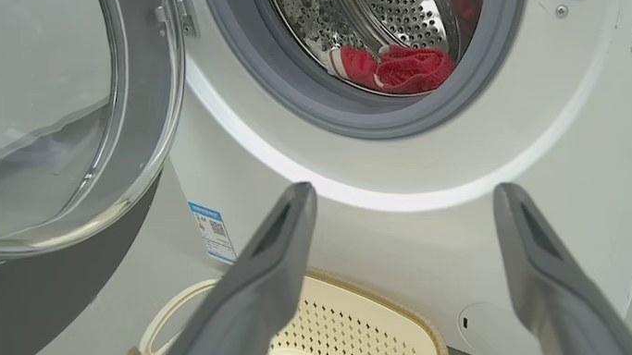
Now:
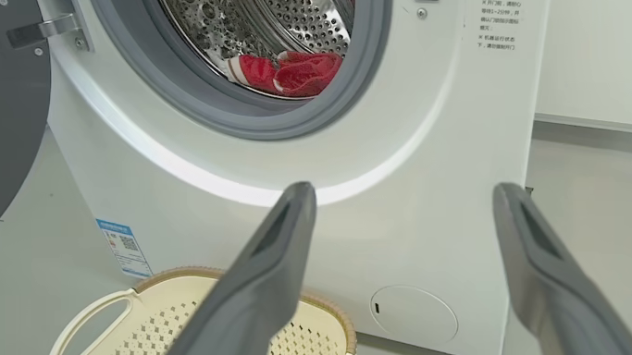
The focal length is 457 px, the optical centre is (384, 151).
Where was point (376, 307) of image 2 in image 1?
[464, 322]
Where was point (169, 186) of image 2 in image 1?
[263, 177]
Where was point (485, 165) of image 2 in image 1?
[617, 184]
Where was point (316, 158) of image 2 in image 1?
[420, 161]
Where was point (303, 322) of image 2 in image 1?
[397, 334]
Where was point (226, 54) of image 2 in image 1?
[325, 45]
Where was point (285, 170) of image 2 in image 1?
[385, 171]
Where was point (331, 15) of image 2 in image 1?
[427, 7]
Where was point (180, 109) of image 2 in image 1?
[281, 100]
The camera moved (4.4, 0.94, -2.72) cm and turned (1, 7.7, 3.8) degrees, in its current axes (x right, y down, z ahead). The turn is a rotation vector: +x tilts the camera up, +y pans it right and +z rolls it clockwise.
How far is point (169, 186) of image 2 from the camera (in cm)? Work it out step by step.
Match in image 1: (263, 177)
Lens distortion: small
Corrected for the turn = (263, 177) rotated by (-1, -7.7, -3.8) degrees = (197, 197)
Shift in x = 197 - 169 = 28 px
Pixels from centre = 197 - 384 = -187 px
Depth = (focal length * move right - pixels from centre * move ahead) / shift = (457 * 4.4 - (-187) * (-2.72)) / 28 = (2010.8 - 508.64) / 28 = 1502.16 / 28 = 53.6 cm
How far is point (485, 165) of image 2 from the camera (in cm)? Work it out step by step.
Match in image 1: (617, 184)
Lens distortion: small
Corrected for the turn = (617, 184) rotated by (-1, -7.7, -3.8) degrees = (546, 177)
Shift in x = 546 - 485 = 61 px
Pixels from centre = 546 - 384 = 162 px
Depth = (focal length * move right - pixels from centre * move ahead) / shift = (457 * 4.4 - 162 * (-2.72)) / 61 = (2010.8 - (-440.64)) / 61 = 2451.44 / 61 = 40.2 cm
